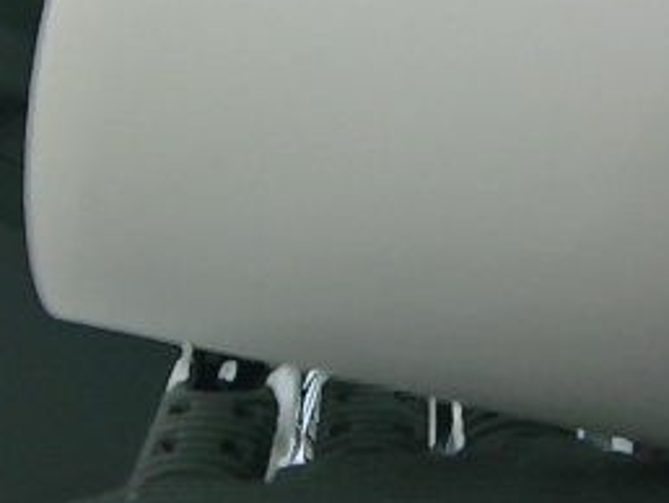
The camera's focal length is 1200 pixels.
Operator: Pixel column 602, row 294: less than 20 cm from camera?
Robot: yes
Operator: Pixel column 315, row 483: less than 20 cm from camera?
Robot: yes
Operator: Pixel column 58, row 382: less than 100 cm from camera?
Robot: yes
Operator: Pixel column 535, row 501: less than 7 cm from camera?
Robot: no
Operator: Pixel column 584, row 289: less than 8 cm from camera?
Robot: no
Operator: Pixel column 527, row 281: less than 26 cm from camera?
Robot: yes
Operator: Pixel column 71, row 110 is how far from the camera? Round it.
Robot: Approximately 15 cm.
